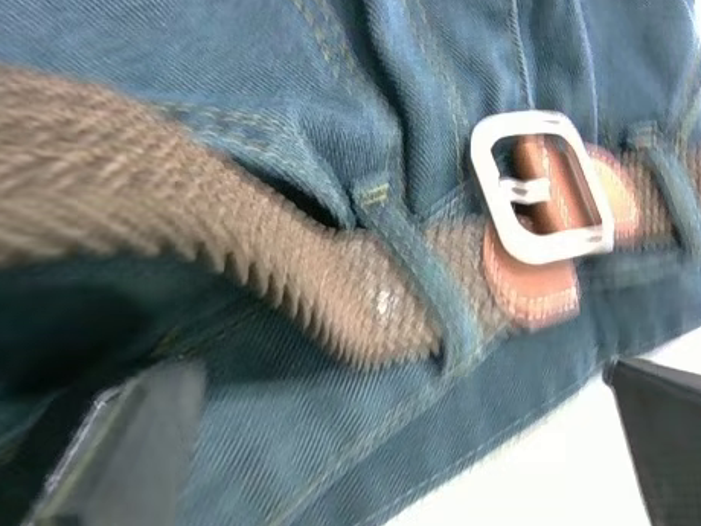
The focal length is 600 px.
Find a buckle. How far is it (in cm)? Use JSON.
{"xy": [534, 249], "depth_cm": 15.0}
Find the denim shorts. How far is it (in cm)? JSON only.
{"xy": [331, 89], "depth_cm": 13.0}
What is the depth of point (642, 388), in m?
0.092
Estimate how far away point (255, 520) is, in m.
0.107
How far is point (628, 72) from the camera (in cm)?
20.6
